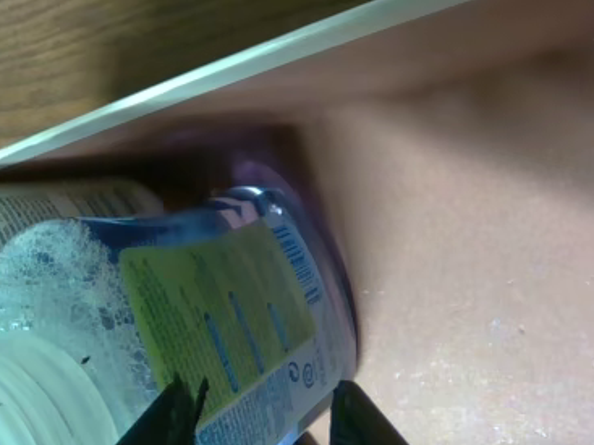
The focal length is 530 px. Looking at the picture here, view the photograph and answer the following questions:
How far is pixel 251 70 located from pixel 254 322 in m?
0.061

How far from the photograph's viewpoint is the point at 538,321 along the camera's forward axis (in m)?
0.159

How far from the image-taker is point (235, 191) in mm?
171

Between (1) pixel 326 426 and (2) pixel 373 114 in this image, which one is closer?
(2) pixel 373 114

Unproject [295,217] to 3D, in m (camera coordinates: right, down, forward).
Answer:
(-0.001, -0.002, 0.173)

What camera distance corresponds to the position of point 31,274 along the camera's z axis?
10.1cm

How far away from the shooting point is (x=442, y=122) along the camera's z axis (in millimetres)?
162

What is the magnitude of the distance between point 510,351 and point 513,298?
0.017 m

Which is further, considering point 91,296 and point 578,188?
point 578,188

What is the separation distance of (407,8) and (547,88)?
0.085 m

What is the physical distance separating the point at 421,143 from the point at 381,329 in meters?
0.063

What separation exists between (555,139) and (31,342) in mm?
140

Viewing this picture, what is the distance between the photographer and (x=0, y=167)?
0.412 ft

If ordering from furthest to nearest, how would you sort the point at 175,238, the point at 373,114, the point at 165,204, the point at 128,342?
1. the point at 165,204
2. the point at 373,114
3. the point at 175,238
4. the point at 128,342

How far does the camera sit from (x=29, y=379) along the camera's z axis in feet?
0.286

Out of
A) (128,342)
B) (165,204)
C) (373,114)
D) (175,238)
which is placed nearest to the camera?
(128,342)

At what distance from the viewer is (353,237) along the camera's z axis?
179mm

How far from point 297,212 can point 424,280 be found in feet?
0.153

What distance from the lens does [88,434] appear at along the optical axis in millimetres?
89

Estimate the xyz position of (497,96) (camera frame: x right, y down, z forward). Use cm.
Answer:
(5.7, -3.6, 15.5)

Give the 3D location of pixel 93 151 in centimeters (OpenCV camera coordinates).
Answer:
(-5.2, -1.8, 13.1)

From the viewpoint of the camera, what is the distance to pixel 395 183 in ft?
0.560

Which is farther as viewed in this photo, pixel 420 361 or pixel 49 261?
pixel 420 361
